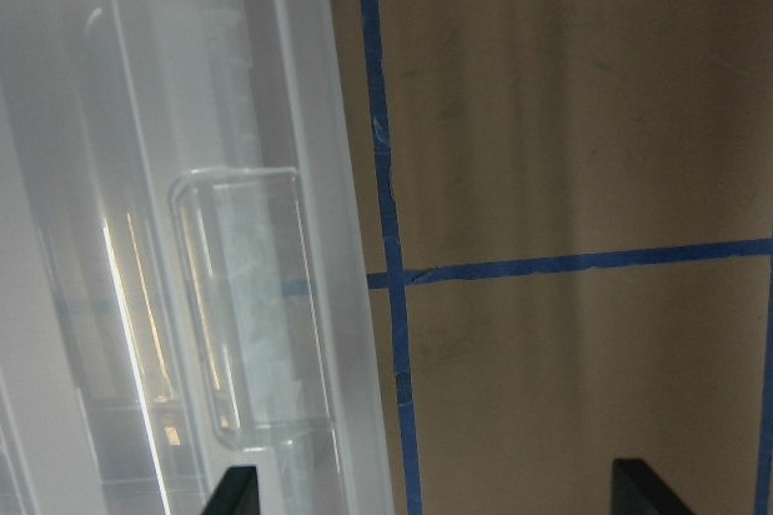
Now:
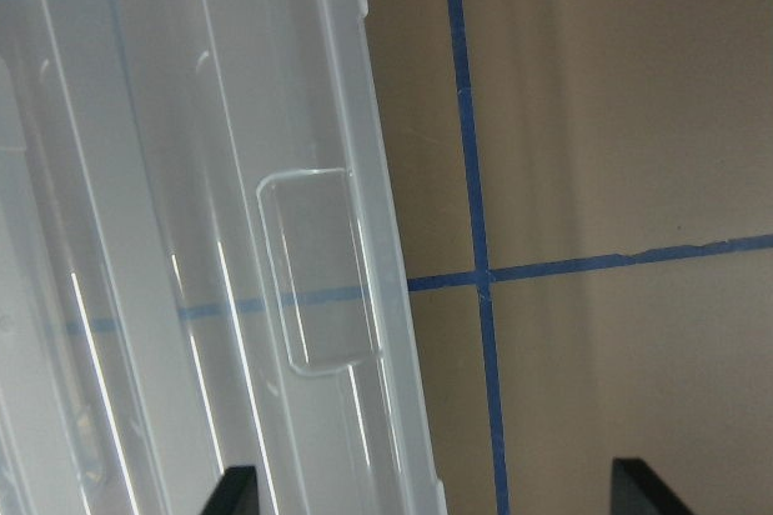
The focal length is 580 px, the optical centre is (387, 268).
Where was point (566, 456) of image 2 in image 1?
out of view
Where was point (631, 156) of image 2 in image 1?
out of view
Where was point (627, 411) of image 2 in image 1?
out of view
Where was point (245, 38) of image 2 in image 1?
out of view
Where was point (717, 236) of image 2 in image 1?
out of view
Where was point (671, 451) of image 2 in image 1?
out of view
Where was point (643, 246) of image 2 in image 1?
out of view
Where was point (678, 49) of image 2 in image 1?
out of view
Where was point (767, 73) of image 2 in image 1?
out of view
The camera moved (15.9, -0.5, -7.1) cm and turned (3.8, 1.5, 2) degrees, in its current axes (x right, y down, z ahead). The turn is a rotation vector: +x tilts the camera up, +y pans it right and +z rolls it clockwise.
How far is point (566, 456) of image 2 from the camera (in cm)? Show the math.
In image 1: out of view, so can't triangulate
Estimated depth ~ 46.0 cm
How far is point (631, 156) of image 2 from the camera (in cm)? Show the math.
In image 1: out of view, so can't triangulate
Estimated depth ~ 41.8 cm
